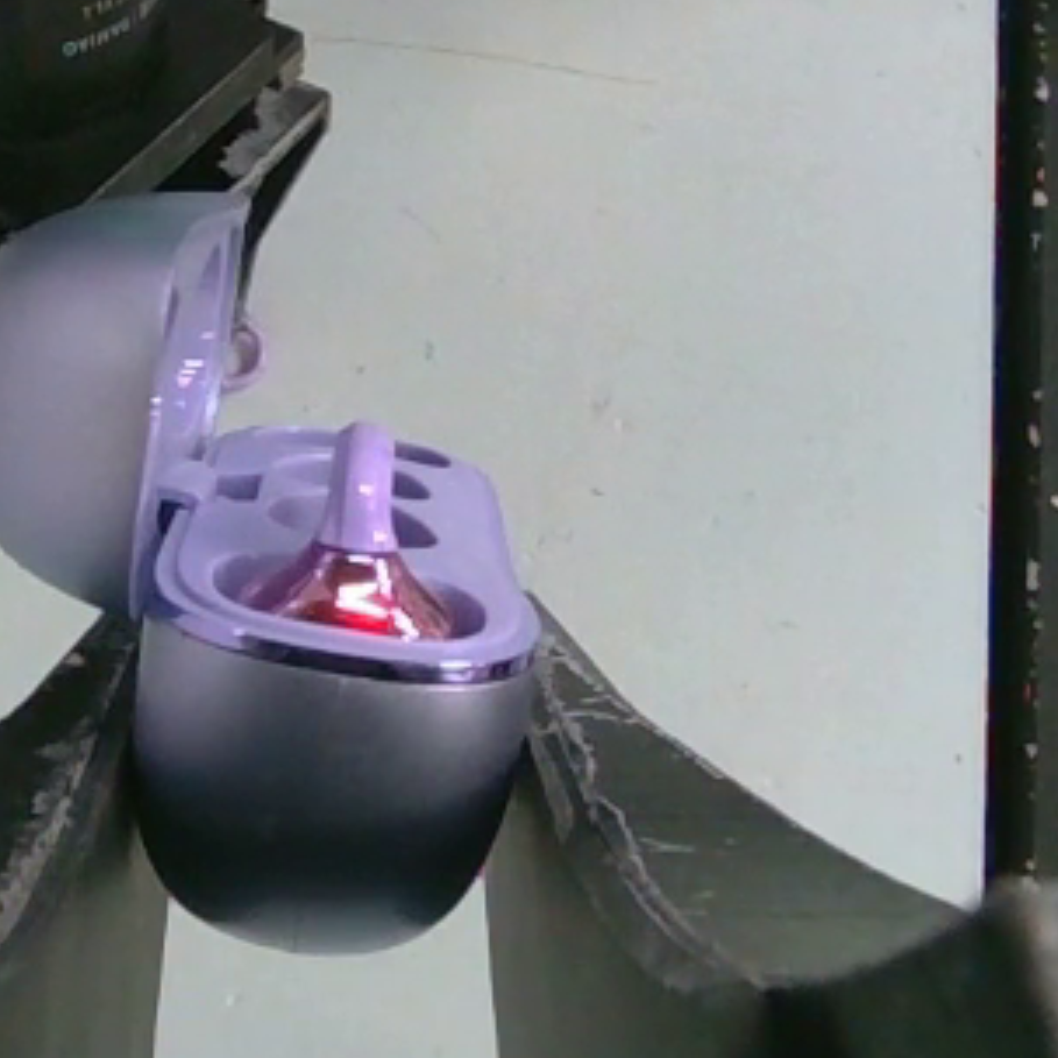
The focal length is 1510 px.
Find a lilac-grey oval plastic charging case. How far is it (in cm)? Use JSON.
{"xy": [319, 738], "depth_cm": 9.9}
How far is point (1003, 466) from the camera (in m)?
0.383
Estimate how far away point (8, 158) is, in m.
0.258
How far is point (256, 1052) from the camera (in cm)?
34.3
